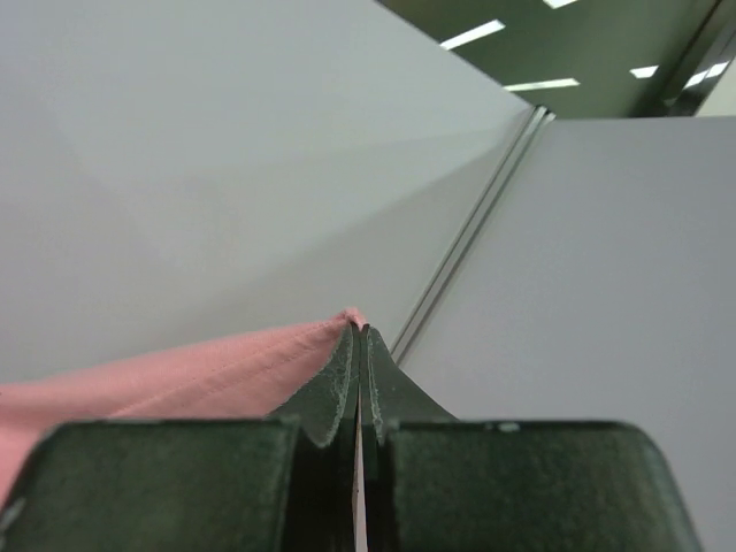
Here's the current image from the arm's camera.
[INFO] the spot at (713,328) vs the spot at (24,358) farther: spot at (24,358)
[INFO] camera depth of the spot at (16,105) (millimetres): 603
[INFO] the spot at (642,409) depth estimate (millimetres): 462
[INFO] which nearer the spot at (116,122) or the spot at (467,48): spot at (116,122)
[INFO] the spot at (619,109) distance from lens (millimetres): 1734
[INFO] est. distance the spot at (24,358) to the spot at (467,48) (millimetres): 1570
